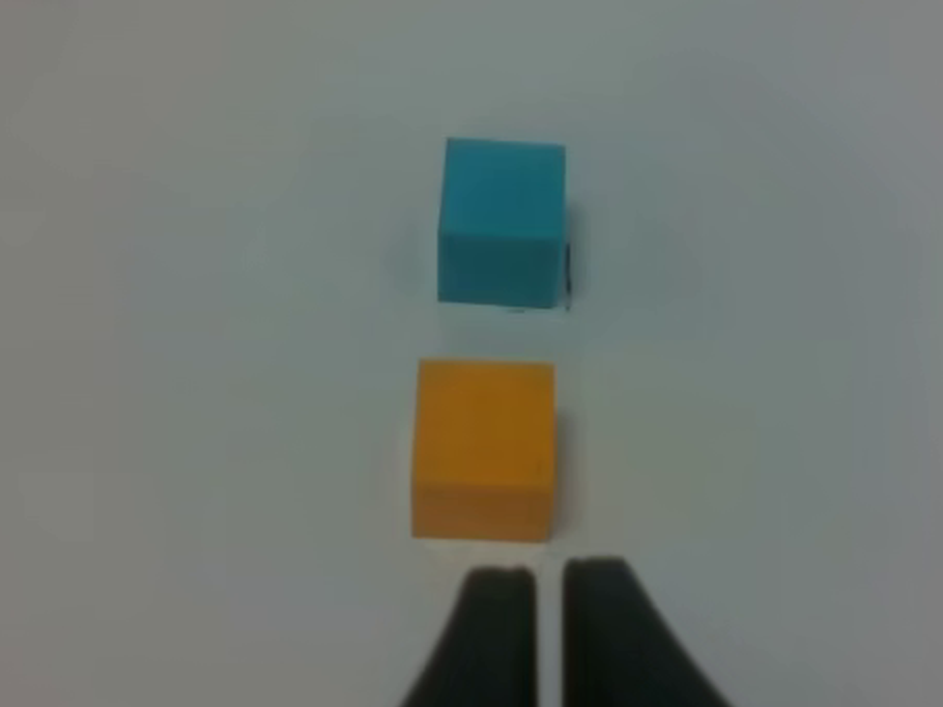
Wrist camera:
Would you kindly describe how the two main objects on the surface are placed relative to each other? The teal cube is next to the orange cube, just above it in the picture.
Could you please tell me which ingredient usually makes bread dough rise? Yeast
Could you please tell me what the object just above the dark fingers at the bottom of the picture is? An orange cube
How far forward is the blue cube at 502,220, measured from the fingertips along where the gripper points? 0.285 metres in the pointing direction.
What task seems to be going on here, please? Possibly picking up or stacking blocks
